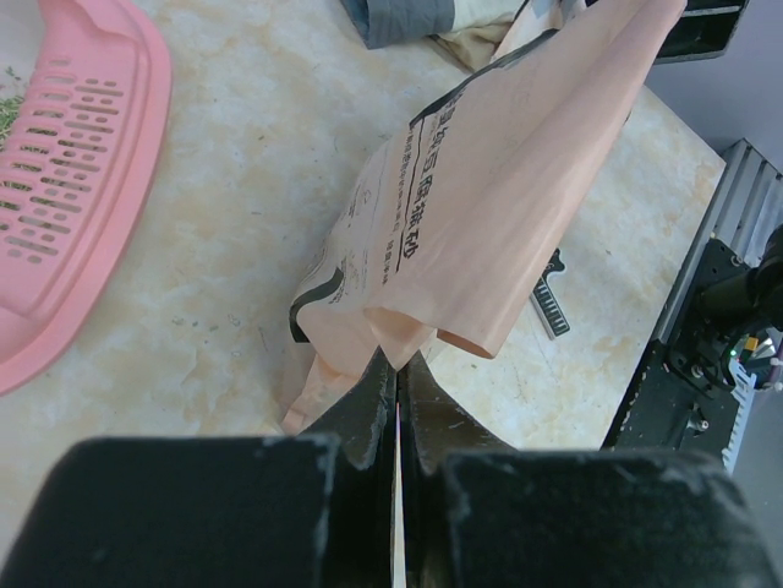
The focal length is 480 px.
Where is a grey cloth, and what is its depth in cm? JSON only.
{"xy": [384, 23], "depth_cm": 46.6}
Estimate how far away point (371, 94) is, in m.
0.467
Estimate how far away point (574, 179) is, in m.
0.112
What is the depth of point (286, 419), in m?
0.341
